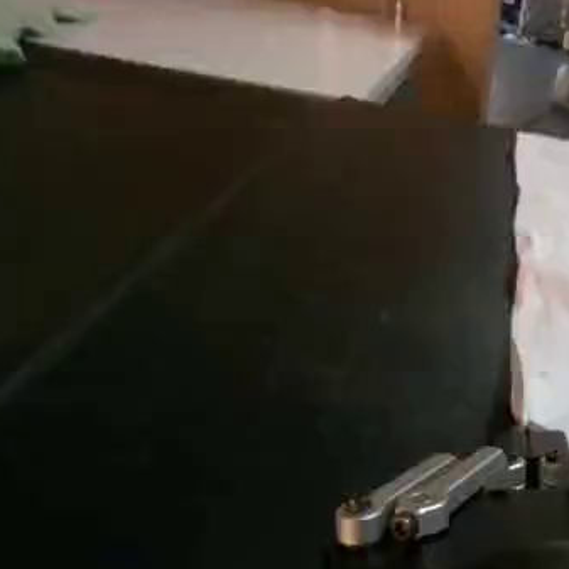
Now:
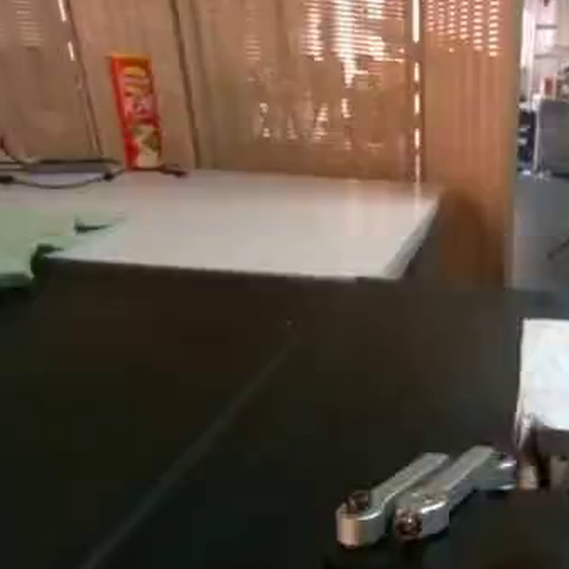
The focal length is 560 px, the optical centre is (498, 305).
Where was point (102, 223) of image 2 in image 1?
[78, 16]
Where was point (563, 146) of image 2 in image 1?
[551, 9]
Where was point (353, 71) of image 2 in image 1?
out of view
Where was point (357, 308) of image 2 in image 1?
[343, 121]
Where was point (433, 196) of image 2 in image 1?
[414, 35]
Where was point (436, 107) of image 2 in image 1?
out of view
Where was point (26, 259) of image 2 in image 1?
[14, 38]
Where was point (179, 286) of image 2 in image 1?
[173, 84]
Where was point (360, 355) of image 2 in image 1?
[347, 157]
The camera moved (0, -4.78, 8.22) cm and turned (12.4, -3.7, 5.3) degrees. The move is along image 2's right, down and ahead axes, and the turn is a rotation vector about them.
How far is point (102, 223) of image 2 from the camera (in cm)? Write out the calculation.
In image 1: (78, 16)
Lens distortion: small
Without the rotation = (78, 16) rotated by (-12.4, 3.7, -5.3) degrees = (143, 197)
Disparity in x = 143 − 102 = 41 px
Pixels from centre = 143 − 498 = -355 px
Depth = (focal length × move right − pixels from centre × move ahead) ÷ disparity = (560 × 0 − (-355) × 8.22) ÷ 41 = (0 − (-2918.1)) ÷ 41 = 2918.1 ÷ 41 = 71.2 cm
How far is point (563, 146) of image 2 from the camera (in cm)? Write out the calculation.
In image 1: (551, 9)
Lens distortion: small
Without the rotation = (551, 9) rotated by (-12.4, 3.7, -5.3) degrees = (562, 144)
Disparity in y = 144 − 146 = -2 px, too small to triangulate
Estimated depth ≈ 641.8 cm
